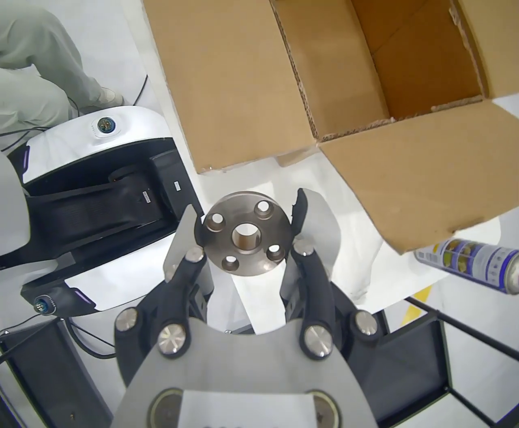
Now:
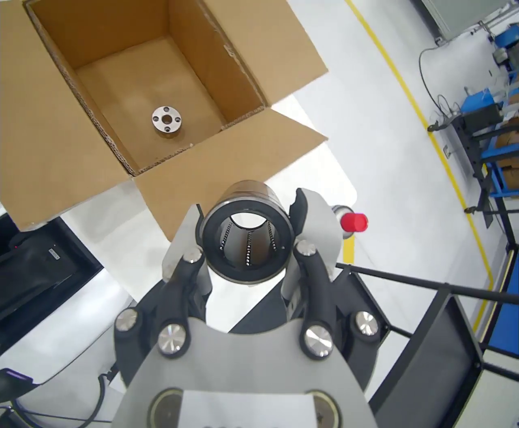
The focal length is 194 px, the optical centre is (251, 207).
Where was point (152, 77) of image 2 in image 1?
[316, 31]
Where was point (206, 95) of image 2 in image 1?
[370, 66]
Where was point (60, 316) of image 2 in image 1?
[139, 257]
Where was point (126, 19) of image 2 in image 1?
out of view
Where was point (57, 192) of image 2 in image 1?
[241, 136]
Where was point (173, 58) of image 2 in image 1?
[343, 15]
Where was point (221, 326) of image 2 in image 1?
hidden
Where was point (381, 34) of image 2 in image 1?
out of view
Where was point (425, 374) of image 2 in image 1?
out of view
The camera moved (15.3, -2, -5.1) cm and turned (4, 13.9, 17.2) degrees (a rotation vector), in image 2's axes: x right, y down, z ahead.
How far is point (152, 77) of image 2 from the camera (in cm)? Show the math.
Match in image 1: (316, 31)
Lens distortion: too large to triangulate
Estimated depth ≈ 39.6 cm
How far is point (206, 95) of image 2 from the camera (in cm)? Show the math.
Match in image 1: (370, 66)
Lens distortion: too large to triangulate
Estimated depth ≈ 43.0 cm
